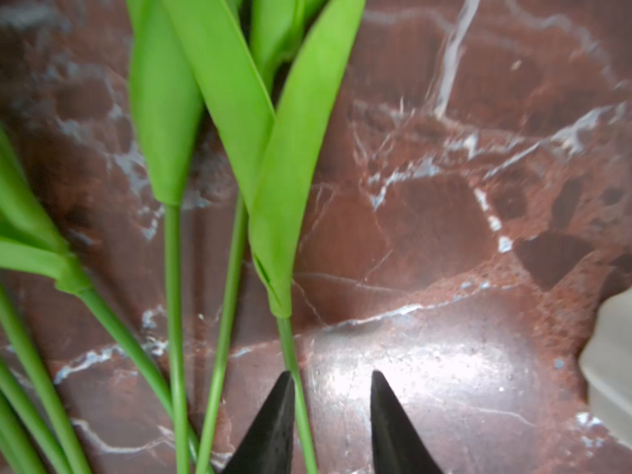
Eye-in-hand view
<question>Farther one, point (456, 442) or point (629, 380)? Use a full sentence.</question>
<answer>In this photo, of point (456, 442) and point (629, 380), the more distant one is point (456, 442).</answer>
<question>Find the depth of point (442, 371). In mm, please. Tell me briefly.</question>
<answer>Measured from the camera, point (442, 371) is 113 mm away.</answer>
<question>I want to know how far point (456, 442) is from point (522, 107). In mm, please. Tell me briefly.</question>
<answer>The Euclidean distance from point (456, 442) to point (522, 107) measures 137 mm.</answer>
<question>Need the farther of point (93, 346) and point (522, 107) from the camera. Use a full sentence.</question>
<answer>Of point (93, 346) and point (522, 107), the camera is farther from point (93, 346).</answer>
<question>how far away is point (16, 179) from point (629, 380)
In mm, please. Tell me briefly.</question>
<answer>distance from point (629, 380) to point (16, 179) is roughly 226 mm</answer>
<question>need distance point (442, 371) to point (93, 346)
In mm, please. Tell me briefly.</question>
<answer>distance from point (442, 371) to point (93, 346) is roughly 149 mm</answer>
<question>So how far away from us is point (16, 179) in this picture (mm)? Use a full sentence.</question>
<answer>The distance between the camera and point (16, 179) comes out to 94 mm.</answer>
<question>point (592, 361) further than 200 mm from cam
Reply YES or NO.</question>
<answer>NO.</answer>
